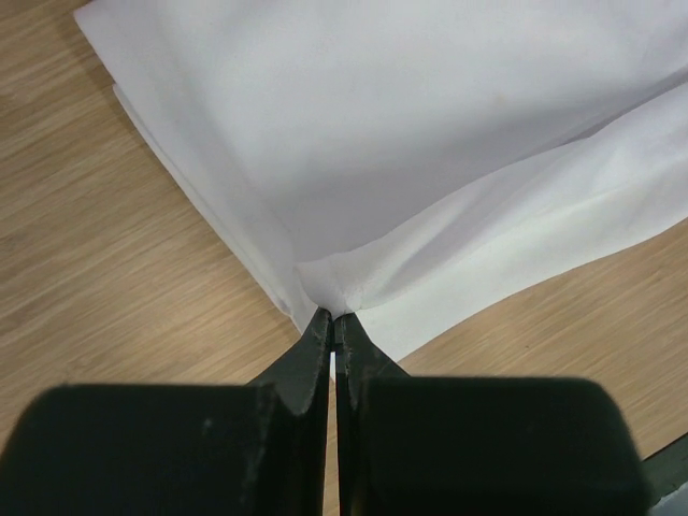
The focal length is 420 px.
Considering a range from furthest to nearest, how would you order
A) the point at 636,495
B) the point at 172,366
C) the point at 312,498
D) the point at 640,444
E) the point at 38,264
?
the point at 640,444 → the point at 172,366 → the point at 38,264 → the point at 312,498 → the point at 636,495

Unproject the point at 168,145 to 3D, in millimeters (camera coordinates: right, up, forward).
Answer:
(-69, 45, 164)

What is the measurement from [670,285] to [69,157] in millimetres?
395

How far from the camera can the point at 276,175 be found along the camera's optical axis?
0.187 metres

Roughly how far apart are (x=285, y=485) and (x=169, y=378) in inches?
7.51

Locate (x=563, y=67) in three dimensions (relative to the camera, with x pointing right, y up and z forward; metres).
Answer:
(0.110, 0.097, 0.210)

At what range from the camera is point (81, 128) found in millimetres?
152

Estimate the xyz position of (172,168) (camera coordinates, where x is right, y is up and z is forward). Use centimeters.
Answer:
(-6.9, 3.7, 16.8)

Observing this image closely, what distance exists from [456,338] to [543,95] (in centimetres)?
14.8

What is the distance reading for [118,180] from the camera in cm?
16.4

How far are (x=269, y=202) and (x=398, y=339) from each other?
114 mm

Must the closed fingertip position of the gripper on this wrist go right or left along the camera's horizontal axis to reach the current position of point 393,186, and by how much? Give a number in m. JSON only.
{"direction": "right", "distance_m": 0.027}

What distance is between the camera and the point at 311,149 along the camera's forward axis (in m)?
0.187

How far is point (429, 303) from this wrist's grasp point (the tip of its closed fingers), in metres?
0.108

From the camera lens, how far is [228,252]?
0.193 m

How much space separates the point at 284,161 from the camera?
0.185 metres

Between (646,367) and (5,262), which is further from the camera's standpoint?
(646,367)

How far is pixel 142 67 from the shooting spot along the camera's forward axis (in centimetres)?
14.9

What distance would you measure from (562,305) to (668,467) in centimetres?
36.6

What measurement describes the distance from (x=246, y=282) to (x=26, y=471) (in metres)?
0.175

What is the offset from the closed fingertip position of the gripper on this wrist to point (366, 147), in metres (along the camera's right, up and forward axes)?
(0.013, 0.070, 0.045)

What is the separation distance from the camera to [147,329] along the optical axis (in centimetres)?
19.7

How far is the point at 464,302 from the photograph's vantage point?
25.5 centimetres

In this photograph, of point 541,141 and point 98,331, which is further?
point 541,141

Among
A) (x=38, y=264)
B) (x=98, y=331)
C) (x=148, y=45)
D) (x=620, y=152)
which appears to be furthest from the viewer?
(x=620, y=152)

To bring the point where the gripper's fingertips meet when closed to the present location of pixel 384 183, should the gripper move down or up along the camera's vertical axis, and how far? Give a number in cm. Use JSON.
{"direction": "up", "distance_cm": 5.6}

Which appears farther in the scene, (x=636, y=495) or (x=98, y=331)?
(x=98, y=331)
